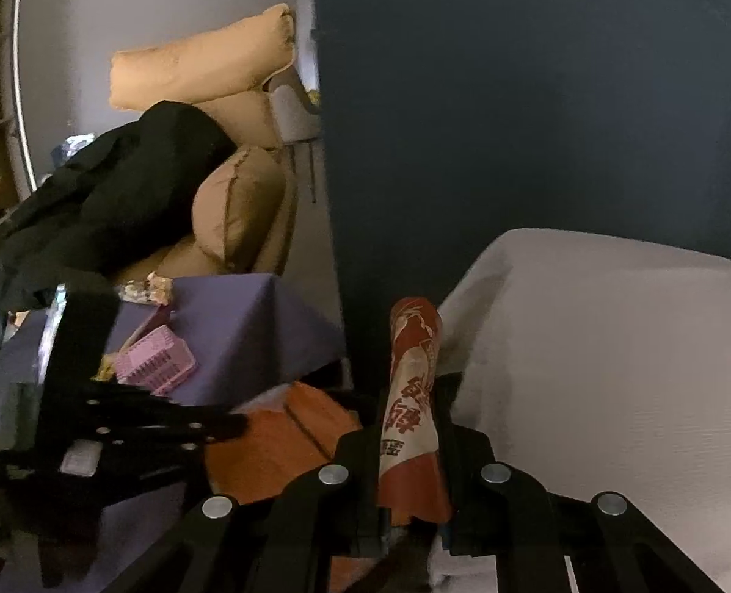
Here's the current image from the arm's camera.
(1) Need depth of the orange bag seen at [281, 447] from the camera. Report lengths in mm.
Solution: 242 millimeters.
(2) Distance of the black coat seen at [123, 185] from the lens? Report lengths in mm.
Solution: 668 millimeters.
(3) Out of the point at [282, 121] and the dark blue panel seen at [562, 142], which one is the farther away?
Solution: The point at [282, 121].
(4) If I'm looking through this camera, how far away is the point at [688, 252]? Report lengths in mm.
Solution: 203 millimeters.
(5) Work out how far the point at [557, 236] is from the camera's viewpoint. Report lengths in mm.
Solution: 244 millimeters.
